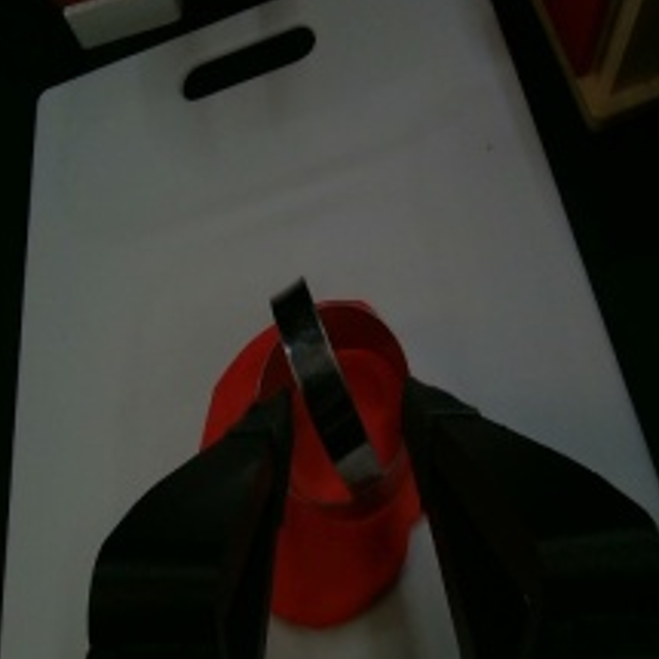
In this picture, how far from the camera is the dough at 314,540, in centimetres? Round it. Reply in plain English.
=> From the lens, the dough at 314,540 is about 19 centimetres away.
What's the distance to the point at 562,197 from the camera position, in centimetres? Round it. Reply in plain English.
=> The camera is separated from the point at 562,197 by 23 centimetres.
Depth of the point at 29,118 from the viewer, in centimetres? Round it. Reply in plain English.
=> From where the picture was taken, the point at 29,118 is about 31 centimetres away.
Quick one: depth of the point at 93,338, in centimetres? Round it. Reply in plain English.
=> The depth of the point at 93,338 is 24 centimetres.
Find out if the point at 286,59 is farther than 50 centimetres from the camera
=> No.
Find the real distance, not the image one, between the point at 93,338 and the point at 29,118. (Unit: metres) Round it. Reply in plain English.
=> The distance of the point at 93,338 from the point at 29,118 is about 0.15 metres.
